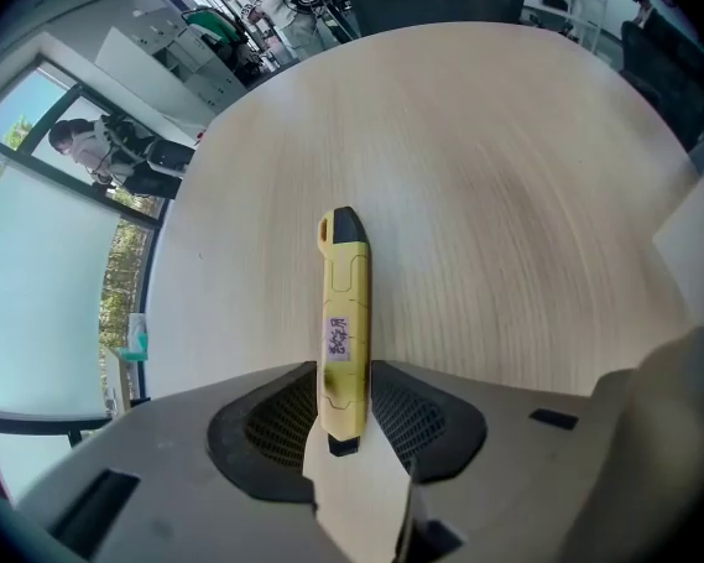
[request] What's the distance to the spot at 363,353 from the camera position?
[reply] 0.101 metres
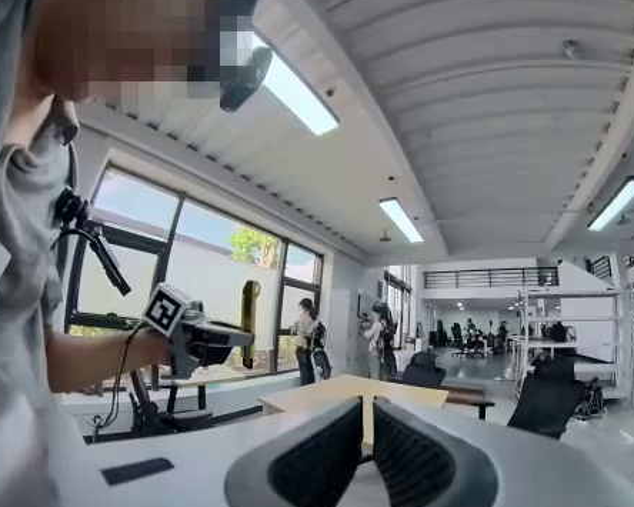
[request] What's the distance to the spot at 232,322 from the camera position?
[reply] 2.864 metres
